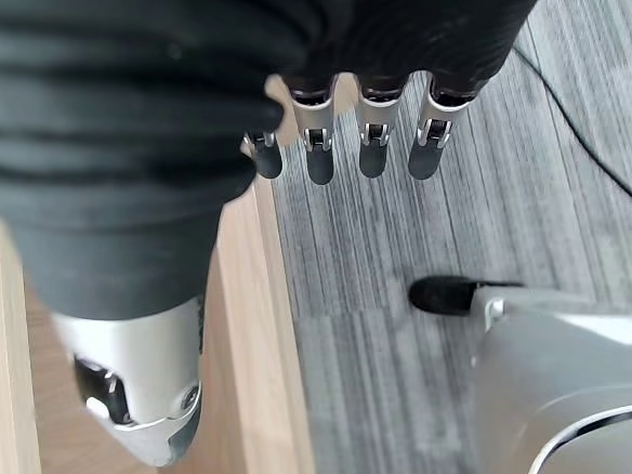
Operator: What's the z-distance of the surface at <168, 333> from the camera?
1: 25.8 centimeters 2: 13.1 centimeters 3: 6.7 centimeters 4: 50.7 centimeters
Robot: 3
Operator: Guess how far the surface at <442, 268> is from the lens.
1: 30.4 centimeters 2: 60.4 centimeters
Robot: 2
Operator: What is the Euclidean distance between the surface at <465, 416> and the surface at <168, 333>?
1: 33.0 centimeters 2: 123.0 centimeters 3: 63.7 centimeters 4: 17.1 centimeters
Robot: 3
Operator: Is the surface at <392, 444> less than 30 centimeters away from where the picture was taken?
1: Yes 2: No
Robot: 2
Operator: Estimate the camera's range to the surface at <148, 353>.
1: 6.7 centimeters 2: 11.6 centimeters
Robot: 1
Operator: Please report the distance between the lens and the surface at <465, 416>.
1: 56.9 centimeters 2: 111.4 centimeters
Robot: 1
